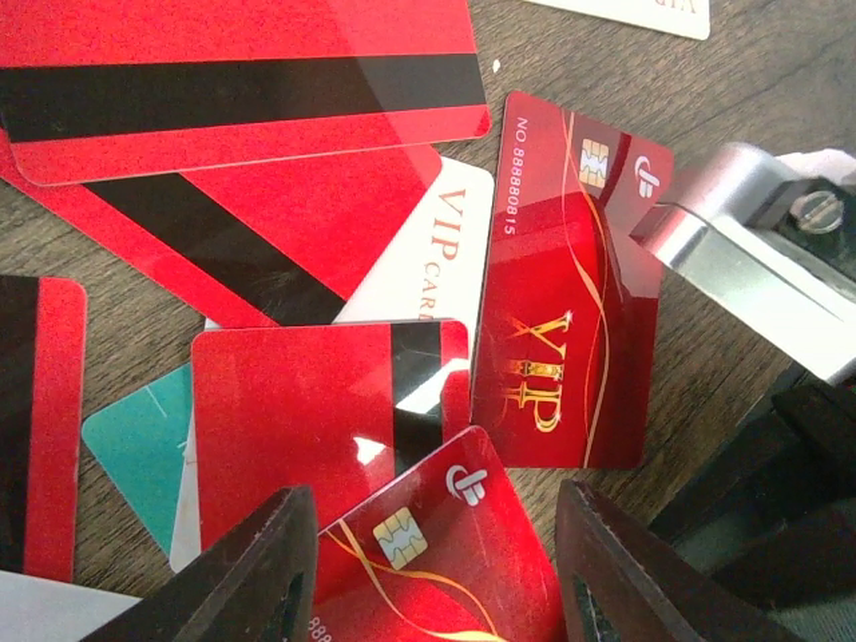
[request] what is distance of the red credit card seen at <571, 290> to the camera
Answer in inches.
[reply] 5.0 inches.
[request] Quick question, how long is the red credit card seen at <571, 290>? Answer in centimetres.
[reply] 8.5 centimetres.
